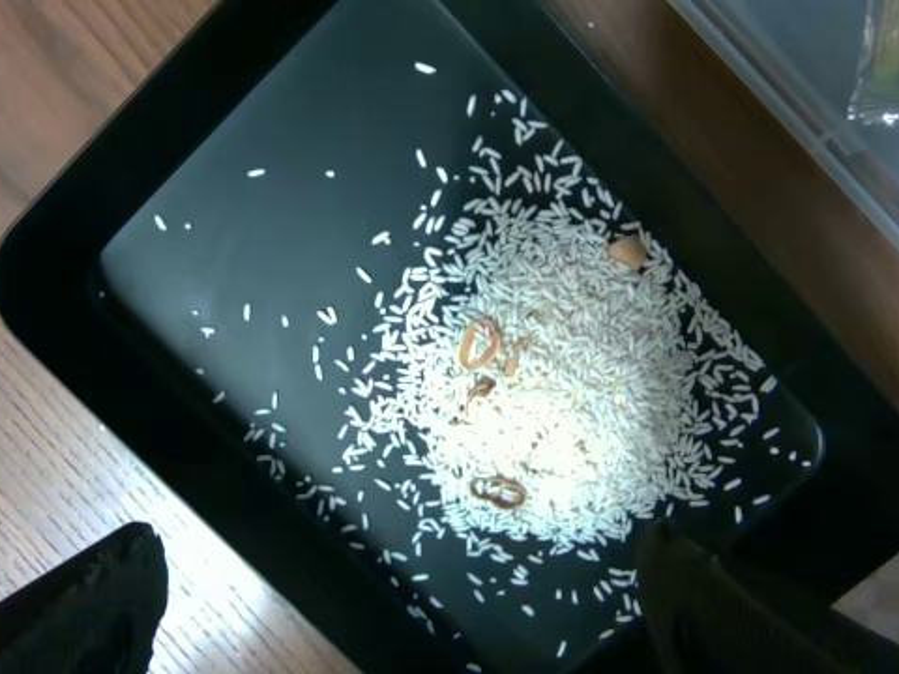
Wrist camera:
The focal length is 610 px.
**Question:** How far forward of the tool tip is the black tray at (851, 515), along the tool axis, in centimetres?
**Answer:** Still 9.3 cm.

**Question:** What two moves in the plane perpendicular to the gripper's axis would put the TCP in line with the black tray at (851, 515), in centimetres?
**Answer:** Shift 16.2 cm to the right and 7.8 cm down.

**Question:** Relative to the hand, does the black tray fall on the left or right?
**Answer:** From what I can see, right.

